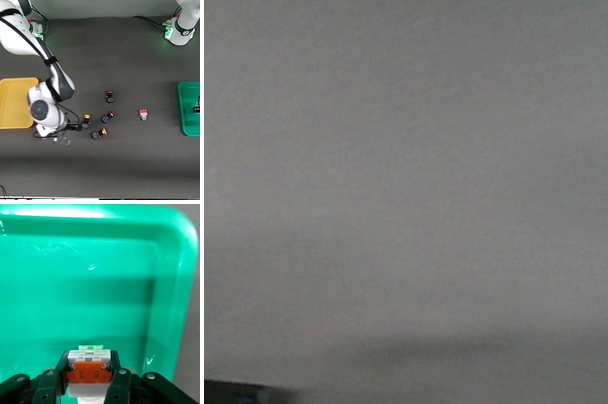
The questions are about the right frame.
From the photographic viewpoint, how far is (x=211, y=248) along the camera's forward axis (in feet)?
0.797

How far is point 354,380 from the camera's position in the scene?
9.90 inches

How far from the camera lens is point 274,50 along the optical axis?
233 millimetres

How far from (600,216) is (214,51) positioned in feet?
0.494

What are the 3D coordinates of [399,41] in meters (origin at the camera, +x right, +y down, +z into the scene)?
(-0.003, -0.056, 0.234)

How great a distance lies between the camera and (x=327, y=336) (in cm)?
24.9

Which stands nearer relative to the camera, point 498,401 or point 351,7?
point 351,7

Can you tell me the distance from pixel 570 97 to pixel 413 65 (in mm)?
55

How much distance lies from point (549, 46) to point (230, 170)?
12.1 centimetres

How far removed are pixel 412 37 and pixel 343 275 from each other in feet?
0.294

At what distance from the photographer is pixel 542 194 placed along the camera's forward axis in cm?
24.3

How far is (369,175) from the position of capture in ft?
0.789

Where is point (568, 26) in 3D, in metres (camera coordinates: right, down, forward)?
(0.055, -0.060, 0.235)

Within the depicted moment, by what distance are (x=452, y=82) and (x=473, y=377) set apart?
0.361ft

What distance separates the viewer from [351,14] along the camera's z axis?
0.762ft

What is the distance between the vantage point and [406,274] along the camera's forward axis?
246 mm

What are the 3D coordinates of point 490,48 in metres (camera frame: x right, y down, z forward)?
(0.028, -0.053, 0.235)

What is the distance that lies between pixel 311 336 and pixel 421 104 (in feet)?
0.316

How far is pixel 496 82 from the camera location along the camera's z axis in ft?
0.777
